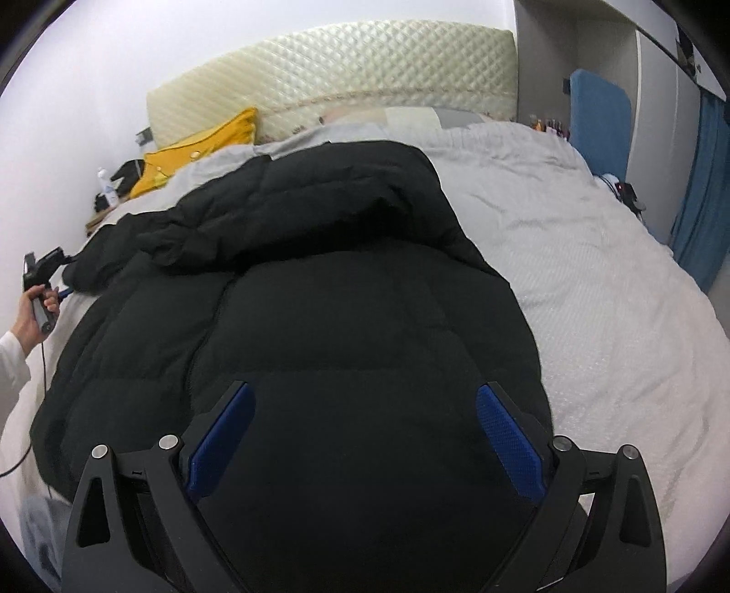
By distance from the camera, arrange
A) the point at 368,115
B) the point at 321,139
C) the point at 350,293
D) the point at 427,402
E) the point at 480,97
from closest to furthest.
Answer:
the point at 427,402 → the point at 350,293 → the point at 321,139 → the point at 368,115 → the point at 480,97

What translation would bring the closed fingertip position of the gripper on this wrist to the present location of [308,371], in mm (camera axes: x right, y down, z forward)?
(-35, 6, 37)

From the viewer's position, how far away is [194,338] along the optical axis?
0.653 feet

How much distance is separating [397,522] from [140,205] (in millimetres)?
1038

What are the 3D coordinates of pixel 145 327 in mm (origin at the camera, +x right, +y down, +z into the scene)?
(-210, 25, 209)

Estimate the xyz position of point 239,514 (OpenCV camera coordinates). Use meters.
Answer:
(-0.063, 0.109, 0.102)

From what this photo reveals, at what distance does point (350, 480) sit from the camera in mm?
114

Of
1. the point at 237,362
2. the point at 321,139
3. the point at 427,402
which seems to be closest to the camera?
the point at 427,402

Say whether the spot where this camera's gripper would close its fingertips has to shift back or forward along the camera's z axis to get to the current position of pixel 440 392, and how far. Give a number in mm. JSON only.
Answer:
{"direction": "forward", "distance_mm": 25}

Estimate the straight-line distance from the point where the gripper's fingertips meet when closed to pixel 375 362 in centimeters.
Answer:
4.1

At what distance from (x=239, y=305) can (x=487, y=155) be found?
63.5 cm

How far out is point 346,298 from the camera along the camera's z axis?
0.22 metres

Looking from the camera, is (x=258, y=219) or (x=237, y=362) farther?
(x=258, y=219)

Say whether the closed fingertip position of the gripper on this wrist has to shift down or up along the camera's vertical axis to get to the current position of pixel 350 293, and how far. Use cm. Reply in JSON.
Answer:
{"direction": "up", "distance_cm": 4.3}

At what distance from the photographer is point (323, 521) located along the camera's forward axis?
101 millimetres

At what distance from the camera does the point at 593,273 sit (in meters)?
0.27

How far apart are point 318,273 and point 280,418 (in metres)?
0.14

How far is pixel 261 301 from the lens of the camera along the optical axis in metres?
0.22

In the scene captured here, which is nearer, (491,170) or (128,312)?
(128,312)

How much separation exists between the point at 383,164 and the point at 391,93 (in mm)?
917

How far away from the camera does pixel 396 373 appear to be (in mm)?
164

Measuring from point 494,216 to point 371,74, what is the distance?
2.956 feet

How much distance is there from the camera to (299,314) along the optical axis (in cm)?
20.4

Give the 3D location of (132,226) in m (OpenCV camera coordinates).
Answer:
(-0.421, -0.138, 0.365)

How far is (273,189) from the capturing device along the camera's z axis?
0.890 feet

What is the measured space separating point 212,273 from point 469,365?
0.873ft

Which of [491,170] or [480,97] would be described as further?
[480,97]
